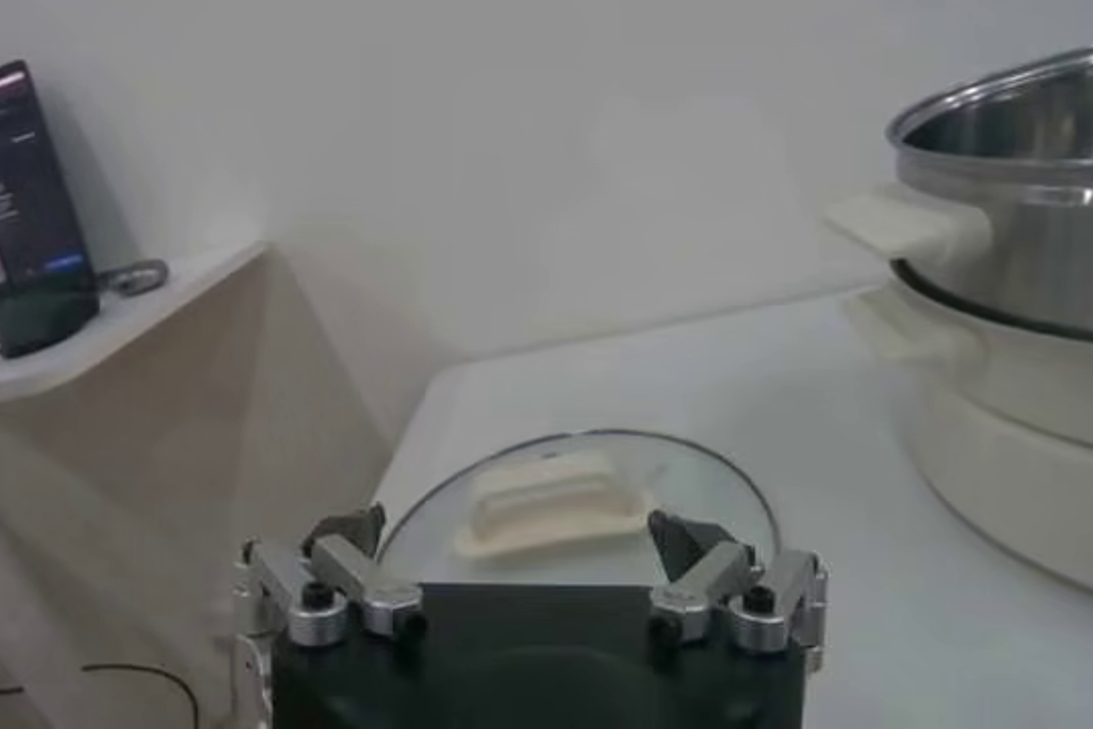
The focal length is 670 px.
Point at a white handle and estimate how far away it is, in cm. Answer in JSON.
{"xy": [918, 229], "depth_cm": 30.0}
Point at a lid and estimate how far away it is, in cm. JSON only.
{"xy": [691, 483], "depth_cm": 48.5}
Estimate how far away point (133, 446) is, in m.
0.964
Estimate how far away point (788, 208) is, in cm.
68.0
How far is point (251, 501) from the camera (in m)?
0.966
